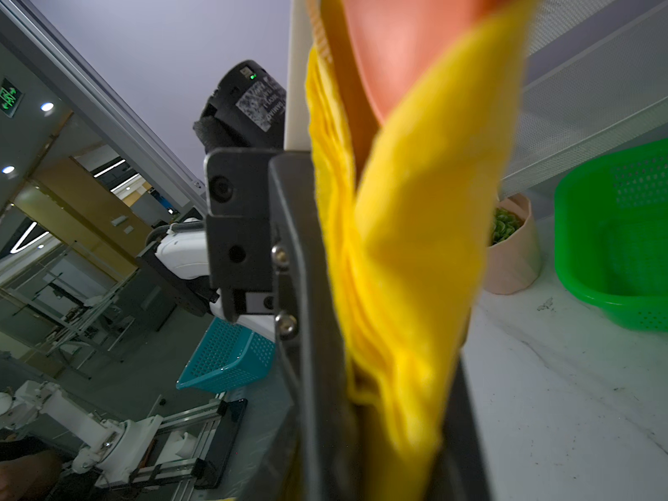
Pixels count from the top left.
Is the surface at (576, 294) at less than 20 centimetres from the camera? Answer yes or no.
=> no
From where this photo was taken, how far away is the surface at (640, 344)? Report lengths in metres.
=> 0.32 metres
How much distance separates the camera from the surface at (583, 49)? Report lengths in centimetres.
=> 40 centimetres
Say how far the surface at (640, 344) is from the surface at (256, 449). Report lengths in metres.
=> 0.64 metres
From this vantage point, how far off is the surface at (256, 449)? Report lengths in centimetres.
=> 59 centimetres
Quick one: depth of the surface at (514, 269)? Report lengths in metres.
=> 0.43 metres
